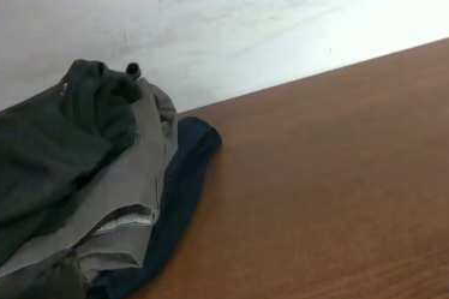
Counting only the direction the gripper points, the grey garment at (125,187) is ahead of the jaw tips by 19.4 centimeters.
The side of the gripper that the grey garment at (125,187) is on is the left.
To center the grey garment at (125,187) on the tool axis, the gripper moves 12.2 centimeters to the left and 11.0 centimeters down.
